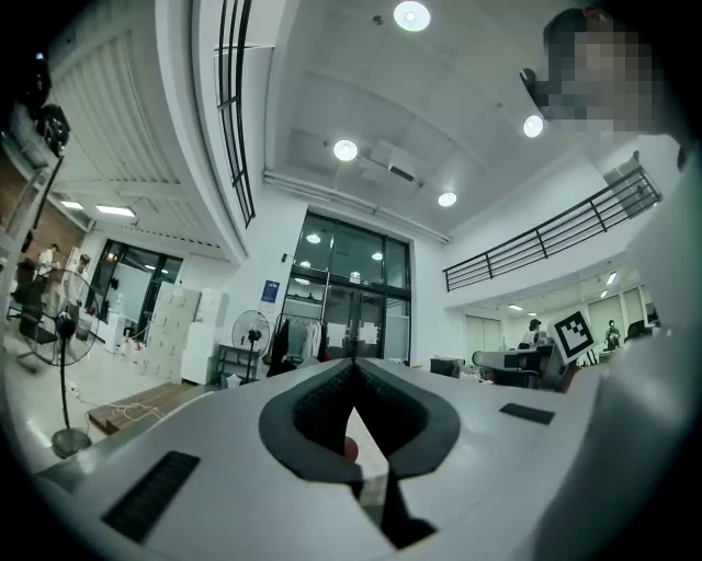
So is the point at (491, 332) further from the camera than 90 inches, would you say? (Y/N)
Y

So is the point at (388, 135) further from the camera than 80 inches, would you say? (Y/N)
Y

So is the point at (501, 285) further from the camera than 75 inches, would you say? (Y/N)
Y

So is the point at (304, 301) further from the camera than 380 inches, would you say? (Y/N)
N

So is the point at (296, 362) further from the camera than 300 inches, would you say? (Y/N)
N

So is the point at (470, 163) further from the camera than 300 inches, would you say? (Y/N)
N

